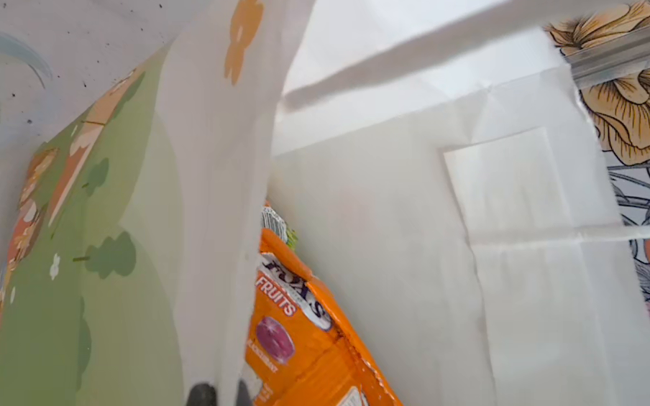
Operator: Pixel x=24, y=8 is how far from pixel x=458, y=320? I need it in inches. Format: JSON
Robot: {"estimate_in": 13}
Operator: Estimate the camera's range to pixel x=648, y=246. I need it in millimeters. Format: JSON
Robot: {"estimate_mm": 761}
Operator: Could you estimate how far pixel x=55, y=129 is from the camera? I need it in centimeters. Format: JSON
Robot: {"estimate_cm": 30}
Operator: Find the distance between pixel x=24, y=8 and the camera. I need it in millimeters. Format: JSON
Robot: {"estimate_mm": 295}
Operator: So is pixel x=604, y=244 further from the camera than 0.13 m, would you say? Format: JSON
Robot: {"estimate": true}
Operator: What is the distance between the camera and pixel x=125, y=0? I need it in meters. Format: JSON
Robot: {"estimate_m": 0.36}
